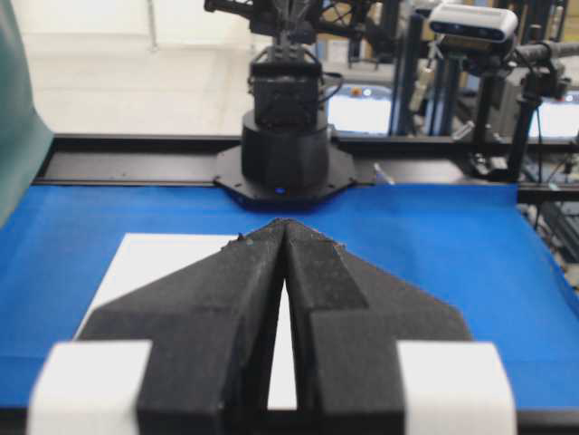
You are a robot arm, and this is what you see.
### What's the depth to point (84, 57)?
I'd estimate 460 centimeters.

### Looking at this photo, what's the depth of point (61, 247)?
68 centimeters.

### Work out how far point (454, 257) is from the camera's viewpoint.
About 13 centimeters from the camera.

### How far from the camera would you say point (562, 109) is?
Its depth is about 267 centimeters.

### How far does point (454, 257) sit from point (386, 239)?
About 59 centimeters.

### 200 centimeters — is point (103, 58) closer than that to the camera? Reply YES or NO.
NO.

